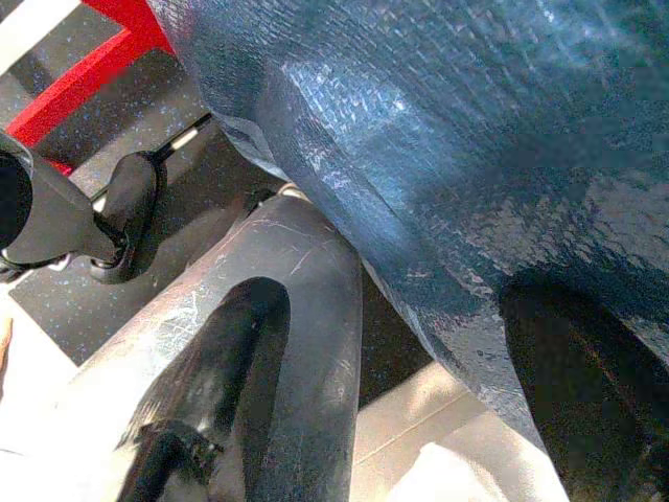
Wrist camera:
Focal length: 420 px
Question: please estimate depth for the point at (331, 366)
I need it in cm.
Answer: The camera is 13.2 centimetres from the point at (331, 366).

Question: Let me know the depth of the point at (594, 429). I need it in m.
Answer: About 0.066 metres from the camera.

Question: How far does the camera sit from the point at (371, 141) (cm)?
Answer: Roughly 9.5 centimetres from the viewpoint.

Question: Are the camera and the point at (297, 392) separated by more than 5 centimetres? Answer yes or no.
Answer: Yes.

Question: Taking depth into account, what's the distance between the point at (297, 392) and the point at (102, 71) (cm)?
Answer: Roughly 45.1 centimetres.

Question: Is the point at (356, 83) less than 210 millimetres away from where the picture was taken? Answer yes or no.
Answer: Yes.

